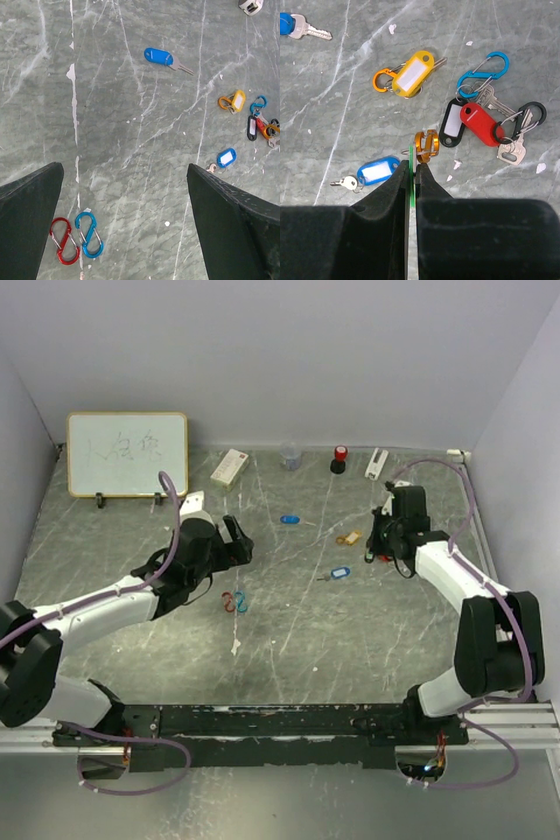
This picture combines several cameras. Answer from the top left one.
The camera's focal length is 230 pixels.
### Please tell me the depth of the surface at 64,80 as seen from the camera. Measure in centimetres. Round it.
27 centimetres

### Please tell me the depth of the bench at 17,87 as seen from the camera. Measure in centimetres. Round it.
24 centimetres

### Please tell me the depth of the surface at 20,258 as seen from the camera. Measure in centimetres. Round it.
9 centimetres

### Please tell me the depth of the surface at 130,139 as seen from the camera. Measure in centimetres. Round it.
30 centimetres

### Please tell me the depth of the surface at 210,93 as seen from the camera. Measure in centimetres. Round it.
38 centimetres

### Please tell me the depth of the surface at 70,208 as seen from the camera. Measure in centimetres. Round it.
25 centimetres

